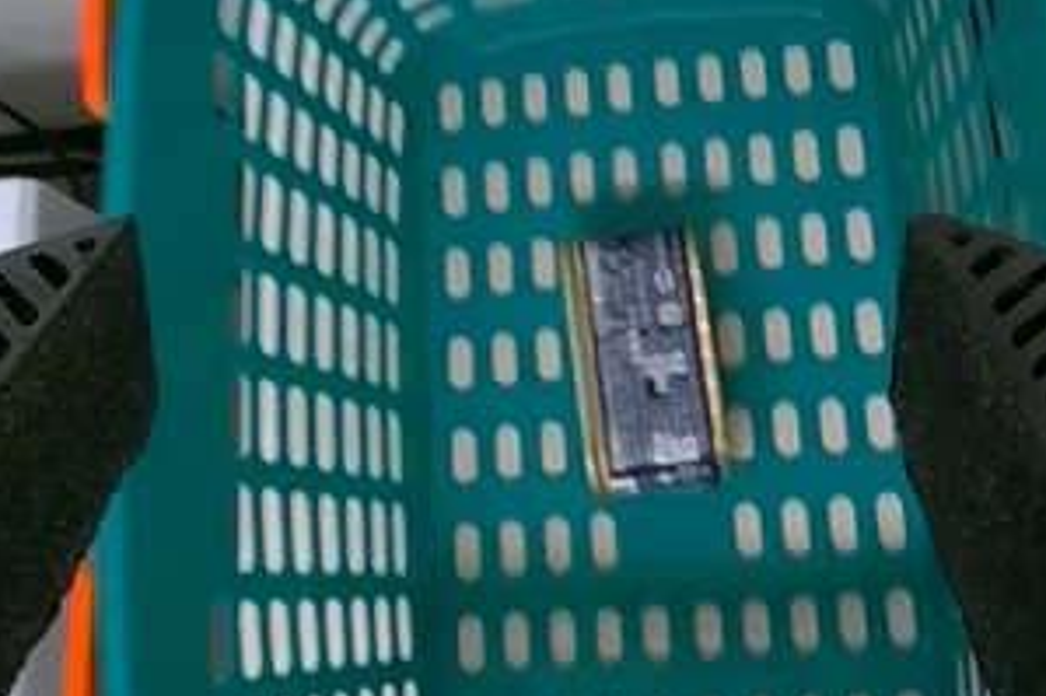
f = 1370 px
What's the minimum gripper opening that fits around the can at (648, 361)?
A: 10 cm B: 1 cm C: 2 cm D: 5 cm
-> D: 5 cm
Quick question, how long is the can at (648, 361)?
A: 6 cm B: 9 cm C: 15 cm
-> B: 9 cm
At what distance from the camera does the basket at (187, 484) appear?
A: 115 cm B: 199 cm C: 38 cm D: 66 cm
-> C: 38 cm
